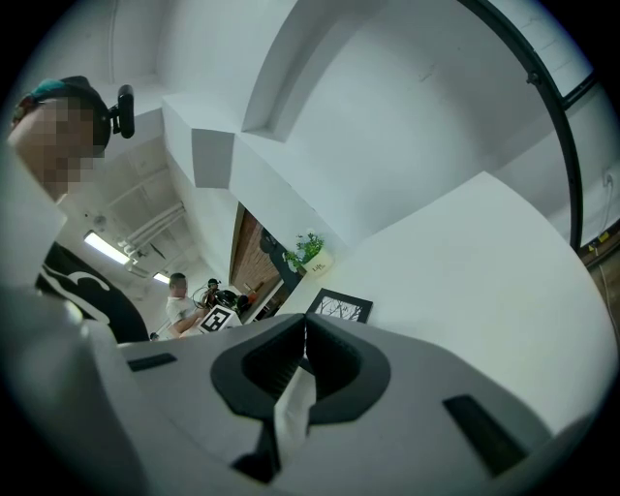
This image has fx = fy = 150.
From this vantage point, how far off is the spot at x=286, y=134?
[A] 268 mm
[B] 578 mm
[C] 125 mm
[B] 578 mm
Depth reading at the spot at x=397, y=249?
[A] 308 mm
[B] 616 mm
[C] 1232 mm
[A] 308 mm
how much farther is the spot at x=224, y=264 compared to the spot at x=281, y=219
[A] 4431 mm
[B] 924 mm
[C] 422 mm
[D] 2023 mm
[D] 2023 mm
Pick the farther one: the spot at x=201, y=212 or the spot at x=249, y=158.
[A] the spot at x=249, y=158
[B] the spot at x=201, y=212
[B] the spot at x=201, y=212
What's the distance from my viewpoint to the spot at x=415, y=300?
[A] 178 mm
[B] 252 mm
[A] 178 mm
